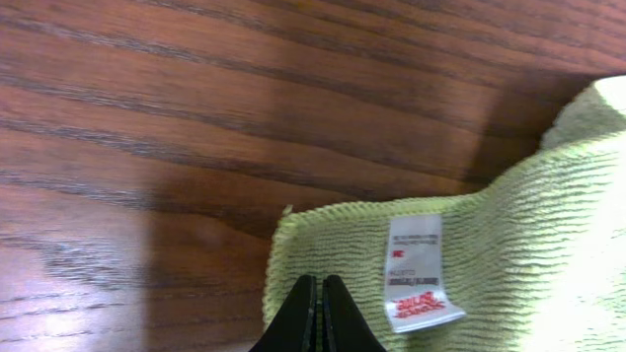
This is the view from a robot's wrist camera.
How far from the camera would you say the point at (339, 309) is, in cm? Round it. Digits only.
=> 7
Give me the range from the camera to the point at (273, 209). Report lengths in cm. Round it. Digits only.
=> 9
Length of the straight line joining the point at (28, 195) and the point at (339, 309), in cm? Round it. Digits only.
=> 8
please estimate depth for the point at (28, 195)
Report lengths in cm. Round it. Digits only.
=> 7
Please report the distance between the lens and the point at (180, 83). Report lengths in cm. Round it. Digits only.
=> 8
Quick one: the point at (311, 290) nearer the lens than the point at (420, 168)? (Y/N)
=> Y.
